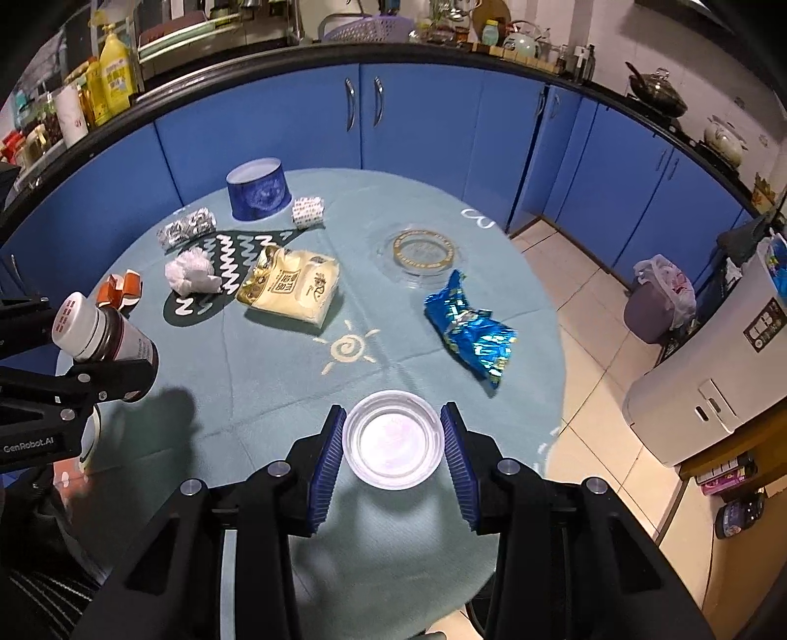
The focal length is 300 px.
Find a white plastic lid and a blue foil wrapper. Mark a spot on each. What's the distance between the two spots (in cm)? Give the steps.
White plastic lid: at (392, 436), depth ≈ 12.0 cm
Blue foil wrapper: at (482, 340), depth ≈ 19.5 cm
Offset across the image ≈ 7.0 cm
Depth offset = 19.5 - 12.0 = 7.5 cm
Straight-line distance = √(offset across the image² + depth offset²) = √(7.0² + 7.5²) = 10.3 cm
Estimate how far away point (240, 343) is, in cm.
21.7
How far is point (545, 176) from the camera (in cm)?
109.1
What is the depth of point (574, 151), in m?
1.008
